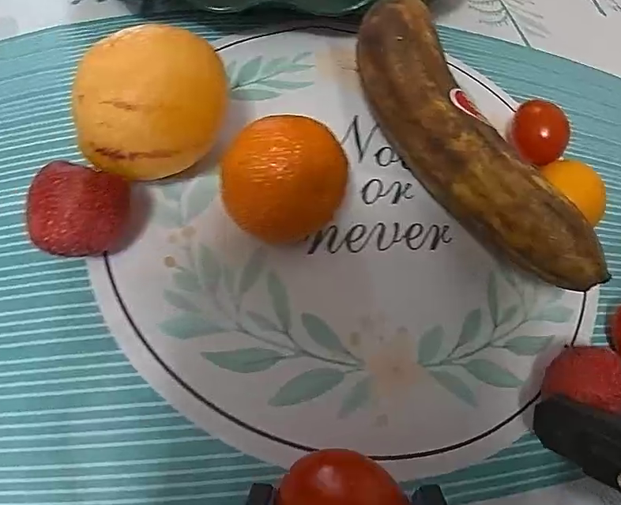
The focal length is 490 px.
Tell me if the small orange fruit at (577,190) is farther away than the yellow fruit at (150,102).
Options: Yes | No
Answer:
Yes
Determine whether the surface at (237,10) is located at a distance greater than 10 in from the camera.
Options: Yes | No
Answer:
No
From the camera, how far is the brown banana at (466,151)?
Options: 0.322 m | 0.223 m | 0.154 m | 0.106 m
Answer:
0.154 m
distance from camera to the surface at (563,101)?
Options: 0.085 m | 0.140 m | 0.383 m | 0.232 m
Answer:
0.232 m
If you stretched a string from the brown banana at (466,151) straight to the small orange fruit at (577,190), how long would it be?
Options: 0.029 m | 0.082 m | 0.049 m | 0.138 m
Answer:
0.049 m
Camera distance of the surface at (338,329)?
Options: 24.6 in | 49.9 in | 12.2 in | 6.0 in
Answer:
6.0 in
